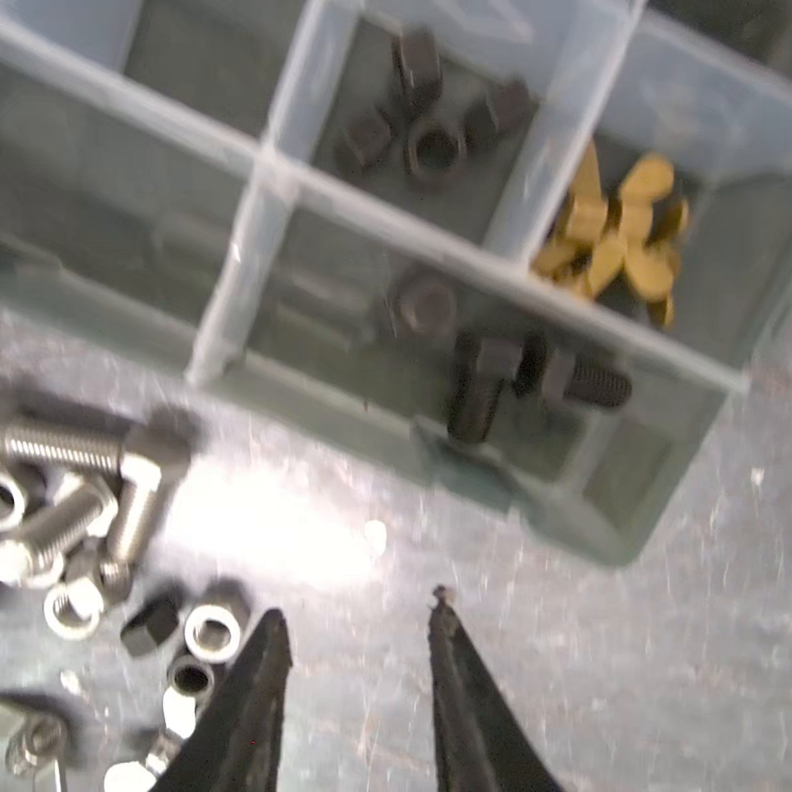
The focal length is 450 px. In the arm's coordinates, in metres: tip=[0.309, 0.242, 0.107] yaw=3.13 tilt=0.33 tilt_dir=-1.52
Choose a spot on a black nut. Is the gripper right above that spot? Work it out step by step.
Black nut: at (500, 111)
Spot straight below the gripper: (355, 474)
Error right in the image ≈ 0.048 m
Error up in the image ≈ 0.124 m
Image right, in the arm's axes = (cos(yaw), sin(yaw)) = (cos(3.13), sin(3.13)) = (-1.000, 0.012)
Image up, in the arm's axes = (-sin(yaw), cos(yaw)) = (-0.012, -1.000)
Move = error right · image right + error up · image up = 0.048 · (-1.000, 0.012) + 0.124 · (-0.012, -1.000) = (-0.049, -0.123) m
Target = tip + move = (0.309, 0.242) + (-0.049, -0.123) = (0.260, 0.119) m
Distance to move = √((-0.049)² + (-0.123)²) = 0.132 m
Lined up (within 0.02 m)? 0.132 ≥ 0.02, so no
